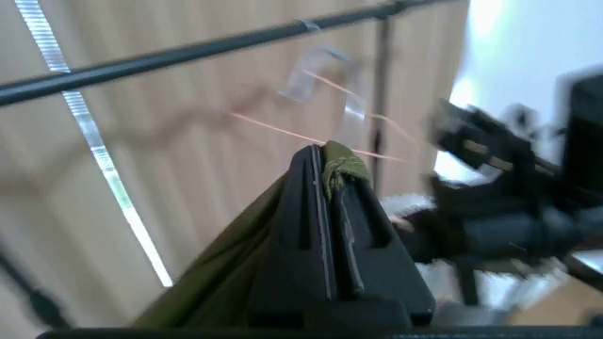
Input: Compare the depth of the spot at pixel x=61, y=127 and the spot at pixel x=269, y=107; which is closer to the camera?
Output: spot at pixel x=61, y=127
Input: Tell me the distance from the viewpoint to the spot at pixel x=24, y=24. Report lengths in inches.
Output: 17.7
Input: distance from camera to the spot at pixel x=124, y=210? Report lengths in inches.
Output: 26.0
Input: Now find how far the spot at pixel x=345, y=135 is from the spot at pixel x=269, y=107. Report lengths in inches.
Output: 13.5
